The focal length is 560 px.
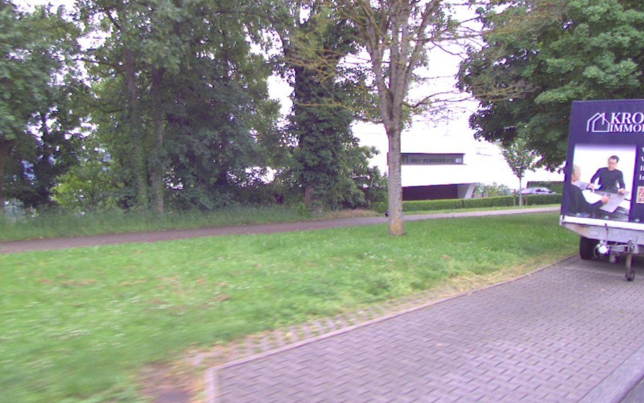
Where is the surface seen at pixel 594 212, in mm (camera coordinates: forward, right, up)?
(10668, 4601, -172)

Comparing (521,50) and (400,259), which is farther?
(521,50)

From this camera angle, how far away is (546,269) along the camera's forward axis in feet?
33.1

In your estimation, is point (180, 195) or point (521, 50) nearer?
point (521, 50)

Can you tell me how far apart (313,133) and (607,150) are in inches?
575

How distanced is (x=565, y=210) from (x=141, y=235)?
10214mm

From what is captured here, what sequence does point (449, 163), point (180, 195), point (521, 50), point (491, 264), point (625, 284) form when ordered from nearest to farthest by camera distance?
point (625, 284) < point (491, 264) < point (521, 50) < point (180, 195) < point (449, 163)

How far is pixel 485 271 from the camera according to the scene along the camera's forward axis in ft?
31.5

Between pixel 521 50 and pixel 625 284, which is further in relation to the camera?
pixel 521 50

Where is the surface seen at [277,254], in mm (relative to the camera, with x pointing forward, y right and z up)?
(9339, -744, -837)

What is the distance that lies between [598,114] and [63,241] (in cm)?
1179

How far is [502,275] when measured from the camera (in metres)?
9.30

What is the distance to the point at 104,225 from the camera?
621 inches

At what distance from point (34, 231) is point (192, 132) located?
756 centimetres

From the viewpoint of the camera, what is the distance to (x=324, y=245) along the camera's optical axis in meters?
10.5

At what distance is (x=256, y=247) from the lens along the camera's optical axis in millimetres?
10336

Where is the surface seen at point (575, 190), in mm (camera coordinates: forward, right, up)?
(10824, 4364, 195)

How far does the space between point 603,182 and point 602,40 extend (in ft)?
26.0

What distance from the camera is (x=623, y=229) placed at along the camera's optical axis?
10.5m

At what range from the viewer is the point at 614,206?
10.5 metres

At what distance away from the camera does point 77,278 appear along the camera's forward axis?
693 centimetres

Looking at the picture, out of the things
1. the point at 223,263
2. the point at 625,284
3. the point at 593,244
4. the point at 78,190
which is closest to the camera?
the point at 223,263

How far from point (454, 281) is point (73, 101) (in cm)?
2199
